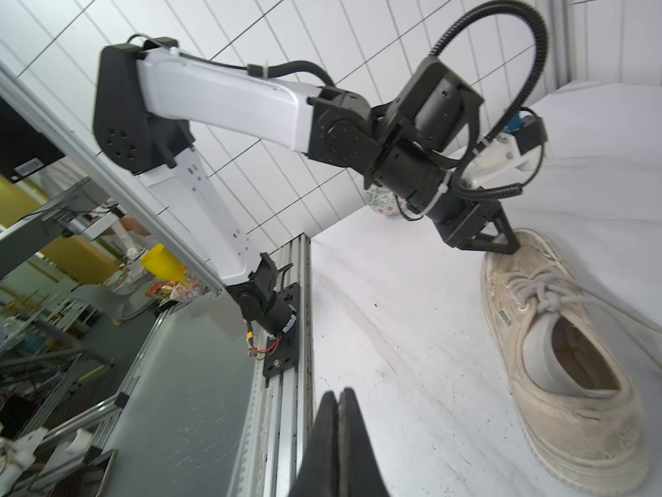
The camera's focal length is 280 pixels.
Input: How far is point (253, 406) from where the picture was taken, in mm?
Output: The depth is 461 mm.
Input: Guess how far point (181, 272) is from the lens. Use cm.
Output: That's 89.6 cm.
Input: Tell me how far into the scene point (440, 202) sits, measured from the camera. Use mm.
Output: 315 mm from the camera.
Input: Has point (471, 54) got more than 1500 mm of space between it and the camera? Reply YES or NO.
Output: NO
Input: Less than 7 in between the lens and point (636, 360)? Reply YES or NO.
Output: NO
